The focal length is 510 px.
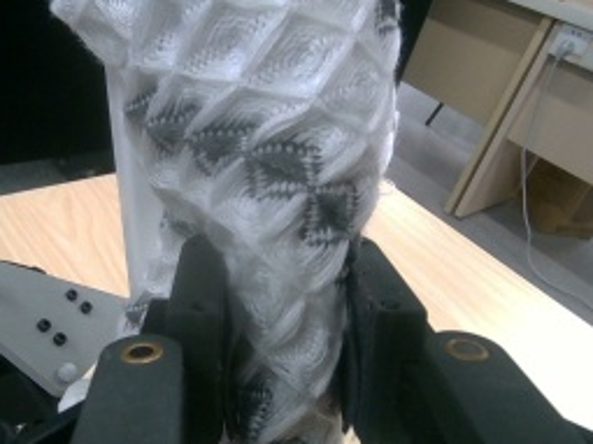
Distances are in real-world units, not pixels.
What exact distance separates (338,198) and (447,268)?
0.437 metres

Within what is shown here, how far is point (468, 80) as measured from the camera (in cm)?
173.1

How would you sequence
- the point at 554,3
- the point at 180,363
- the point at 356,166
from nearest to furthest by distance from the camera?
the point at 180,363, the point at 356,166, the point at 554,3

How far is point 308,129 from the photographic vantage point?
8.1 centimetres

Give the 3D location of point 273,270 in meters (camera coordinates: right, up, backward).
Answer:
(-0.004, -0.008, -0.081)

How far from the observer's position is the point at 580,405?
39.8 centimetres

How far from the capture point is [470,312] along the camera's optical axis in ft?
1.485

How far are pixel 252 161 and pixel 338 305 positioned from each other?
28mm

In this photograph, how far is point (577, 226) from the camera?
199.3 cm

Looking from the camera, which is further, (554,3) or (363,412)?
(554,3)

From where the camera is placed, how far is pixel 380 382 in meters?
0.077

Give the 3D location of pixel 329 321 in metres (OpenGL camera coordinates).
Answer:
(0.005, -0.016, -0.084)

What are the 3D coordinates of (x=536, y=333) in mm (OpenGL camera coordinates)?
(200, -95, -452)

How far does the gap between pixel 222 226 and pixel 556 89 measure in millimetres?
1696

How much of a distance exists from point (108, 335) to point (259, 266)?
12.1 cm

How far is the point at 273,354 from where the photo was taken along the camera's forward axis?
0.268ft

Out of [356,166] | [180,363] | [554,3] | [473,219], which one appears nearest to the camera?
[180,363]

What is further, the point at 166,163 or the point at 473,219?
the point at 473,219

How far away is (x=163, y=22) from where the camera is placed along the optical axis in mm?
82

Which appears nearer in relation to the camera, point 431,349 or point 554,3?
point 431,349

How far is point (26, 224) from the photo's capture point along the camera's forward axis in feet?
1.319

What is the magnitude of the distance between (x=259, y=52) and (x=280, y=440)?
63mm
